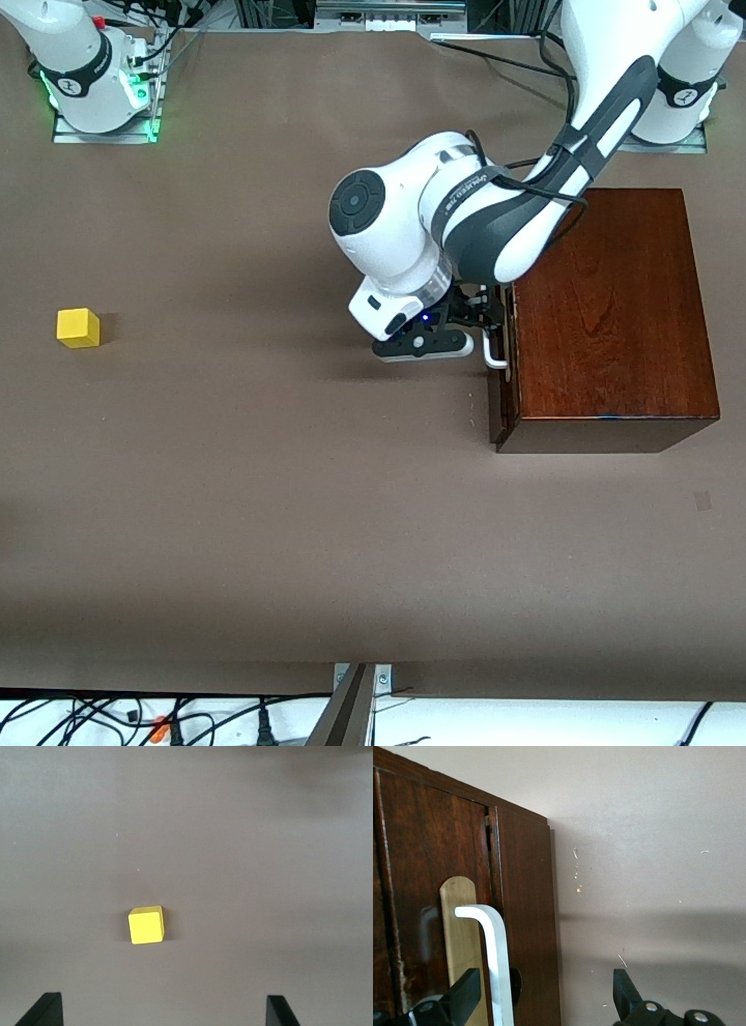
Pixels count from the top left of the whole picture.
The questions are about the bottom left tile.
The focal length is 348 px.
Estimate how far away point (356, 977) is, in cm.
61.0
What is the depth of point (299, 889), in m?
0.587
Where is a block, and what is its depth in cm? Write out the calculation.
Pixel: (146, 926)
Endpoints: (144, 906), (148, 943)
Apparent size = sqrt((148 - 144)^2 + (943 - 906)^2) = 37 px
Physical size ≈ 6.1 cm
Depth = focal length * physical size / apparent size = 348 * 6.1 / 37 = 57.4 cm
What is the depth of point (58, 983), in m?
0.618
